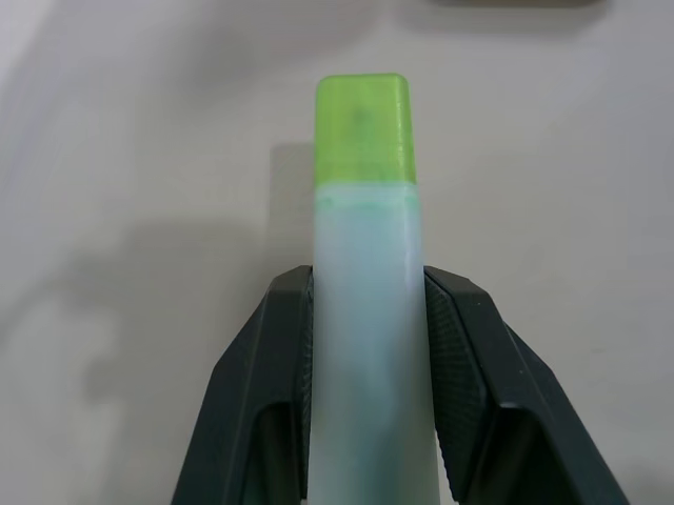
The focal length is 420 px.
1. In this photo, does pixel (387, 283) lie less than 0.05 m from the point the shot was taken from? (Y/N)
N
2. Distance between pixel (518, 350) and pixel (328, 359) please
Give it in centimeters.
I'd say 3.5 cm.
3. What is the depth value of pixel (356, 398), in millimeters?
About 78 mm from the camera.
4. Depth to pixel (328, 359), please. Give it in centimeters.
It's about 8.1 cm away.
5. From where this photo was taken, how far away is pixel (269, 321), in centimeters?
Close to 7.0 cm.
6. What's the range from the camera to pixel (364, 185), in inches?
3.6 in, roughly.
